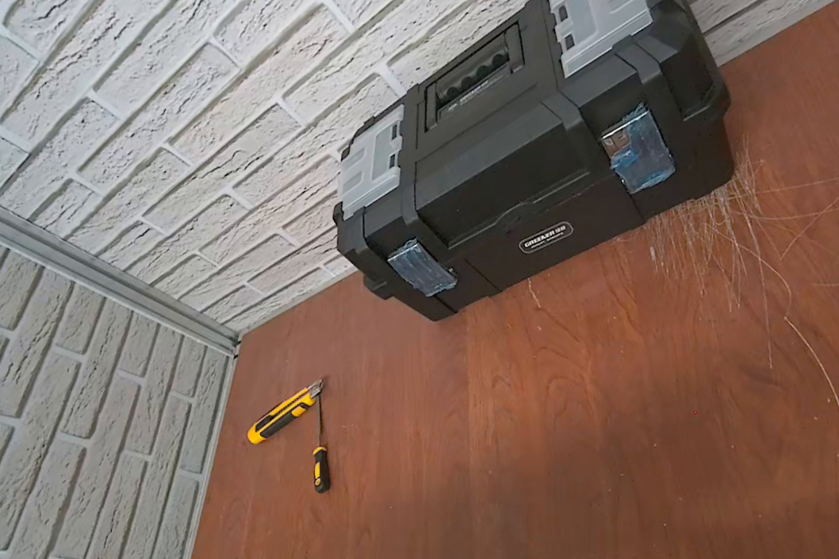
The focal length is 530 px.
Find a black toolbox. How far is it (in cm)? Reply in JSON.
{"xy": [532, 140], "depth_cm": 47.0}
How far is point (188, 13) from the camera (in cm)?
57.8
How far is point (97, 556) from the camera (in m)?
0.756
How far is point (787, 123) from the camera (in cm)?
53.3
